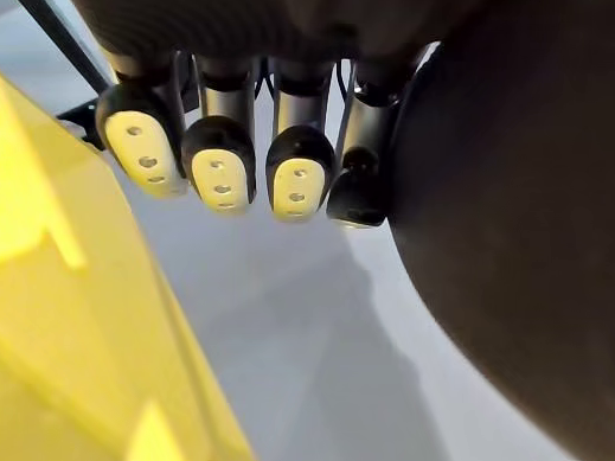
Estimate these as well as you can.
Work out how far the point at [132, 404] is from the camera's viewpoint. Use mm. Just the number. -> 181
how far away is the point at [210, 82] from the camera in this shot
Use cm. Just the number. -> 8.5
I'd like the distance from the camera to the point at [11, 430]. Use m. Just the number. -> 0.109
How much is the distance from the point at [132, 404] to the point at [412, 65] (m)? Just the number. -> 0.195
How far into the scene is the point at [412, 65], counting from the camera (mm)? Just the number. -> 70
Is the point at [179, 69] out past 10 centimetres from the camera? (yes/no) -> No
